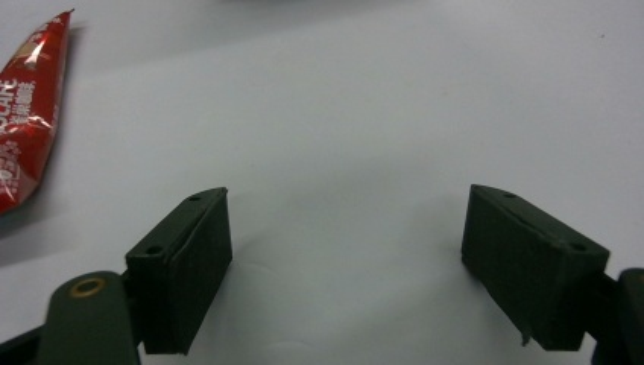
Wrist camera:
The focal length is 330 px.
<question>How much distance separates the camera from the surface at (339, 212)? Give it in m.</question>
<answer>0.116 meters</answer>
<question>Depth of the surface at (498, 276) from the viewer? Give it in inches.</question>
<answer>3.0 inches</answer>
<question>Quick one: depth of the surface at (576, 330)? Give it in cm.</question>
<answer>6.5 centimeters</answer>
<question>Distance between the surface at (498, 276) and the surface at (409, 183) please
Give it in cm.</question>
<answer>5.1 centimeters</answer>
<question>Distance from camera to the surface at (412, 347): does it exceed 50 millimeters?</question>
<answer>Yes</answer>
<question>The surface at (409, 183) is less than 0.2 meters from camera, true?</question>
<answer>Yes</answer>
